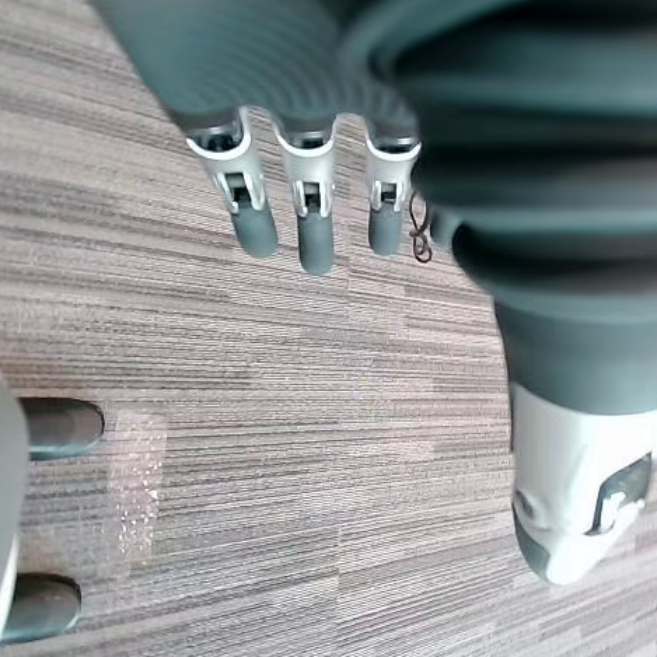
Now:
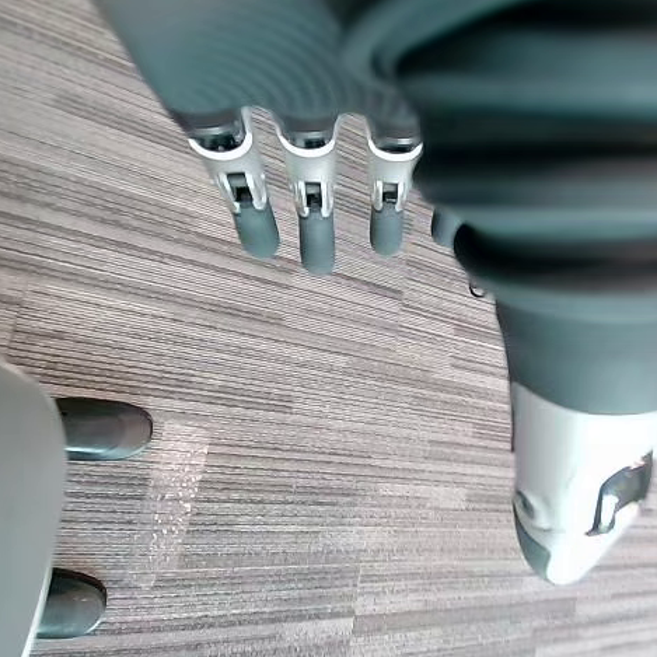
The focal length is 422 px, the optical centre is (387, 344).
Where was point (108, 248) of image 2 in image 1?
[27, 239]
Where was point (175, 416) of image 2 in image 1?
[127, 406]
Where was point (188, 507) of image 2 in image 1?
[155, 494]
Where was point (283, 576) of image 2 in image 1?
[263, 547]
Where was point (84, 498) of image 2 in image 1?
[42, 498]
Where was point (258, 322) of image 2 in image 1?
[202, 302]
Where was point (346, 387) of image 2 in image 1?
[304, 357]
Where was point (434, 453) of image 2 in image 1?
[399, 411]
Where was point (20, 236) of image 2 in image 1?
out of view
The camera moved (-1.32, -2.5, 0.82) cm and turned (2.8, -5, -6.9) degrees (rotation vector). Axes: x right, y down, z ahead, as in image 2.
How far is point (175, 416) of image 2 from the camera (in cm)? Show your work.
Match in image 1: (127, 406)
Lens distortion: small
Without the rotation = (127, 406) rotated by (-2.8, 5, 6.9) degrees = (167, 395)
Disparity in y = 395 - 416 = -21 px
Pixels from centre = 395 - 344 = 51 px
Depth = (focal length * move down - pixels from centre * move ahead) / disparity = (422 * (-2.5) - 51 * 0.82) / (-21) = (-1055 - 41.82) / (-21) = -1096.82 / (-21) = 52.2 cm
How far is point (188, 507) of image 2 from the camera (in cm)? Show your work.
Match in image 1: (155, 494)
Lens distortion: small
Without the rotation = (155, 494) rotated by (-2.8, 5, 6.9) degrees = (181, 484)
Disparity in y = 484 - 507 = -23 px
Pixels from centre = 484 - 344 = 140 px
Depth = (focal length * move down - pixels from centre * move ahead) / disparity = (422 * (-2.5) - 140 * 0.82) / (-23) = (-1055 - 114.8) / (-23) = -1169.8 / (-23) = 50.9 cm
